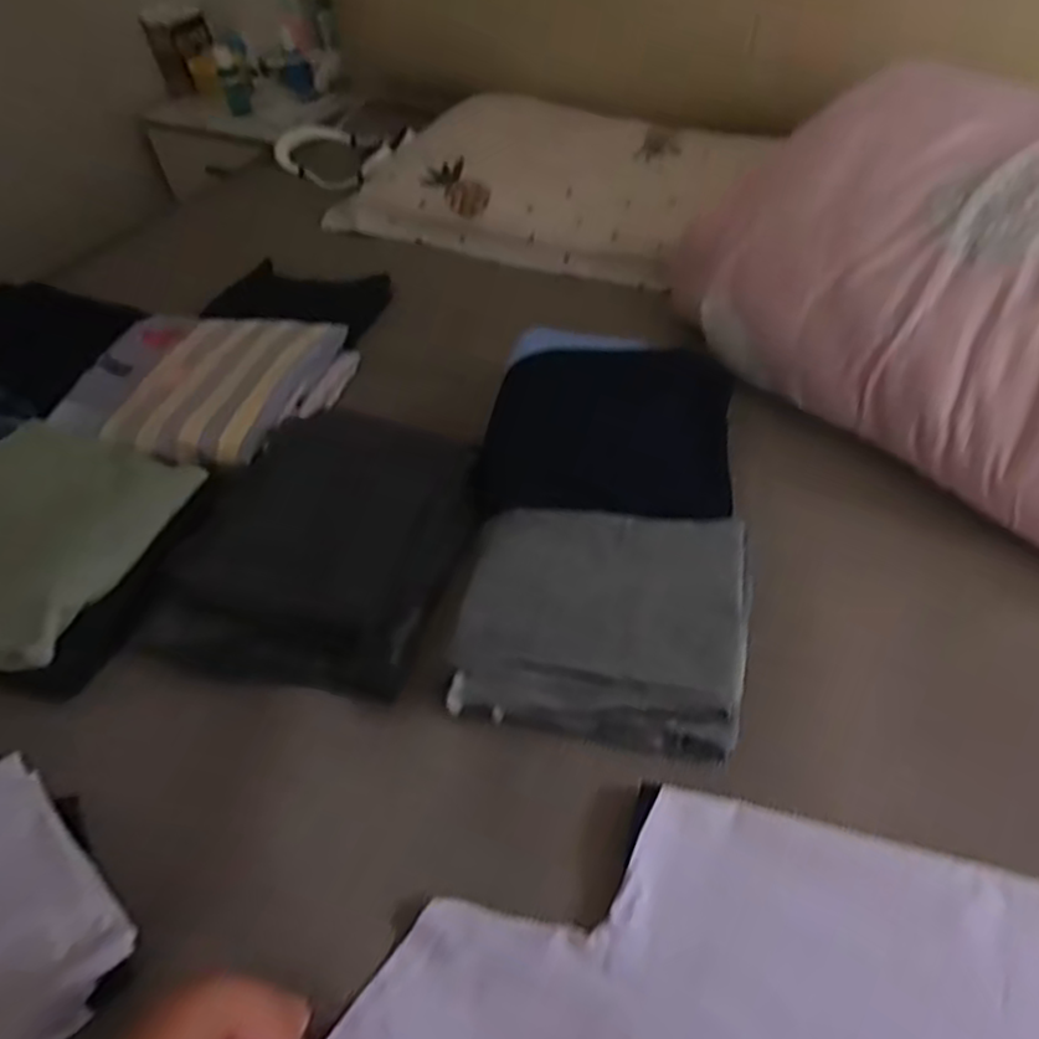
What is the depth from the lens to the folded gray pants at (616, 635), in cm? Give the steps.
Edges: (451, 635), (748, 635)
Real size across the line of sight ≈ 26.8 cm
Size in pixels = 748 − 451 = 297 px
Focal length ≈ 830 px
Distance from the camera = focal length × real size ÷ size in pixels = 830 × 26.8 ÷ 297 = 74.9 cm
